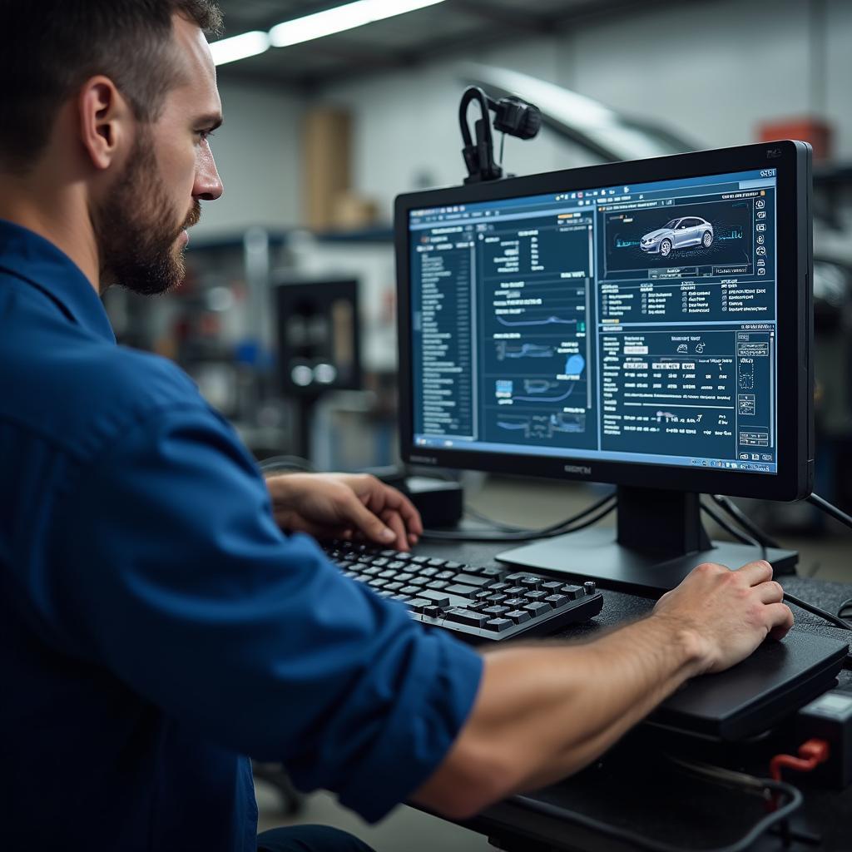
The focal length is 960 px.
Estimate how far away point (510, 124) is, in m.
1.15
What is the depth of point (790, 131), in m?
4.89
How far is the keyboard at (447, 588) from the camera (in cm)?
81.5
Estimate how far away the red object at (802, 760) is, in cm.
59.4
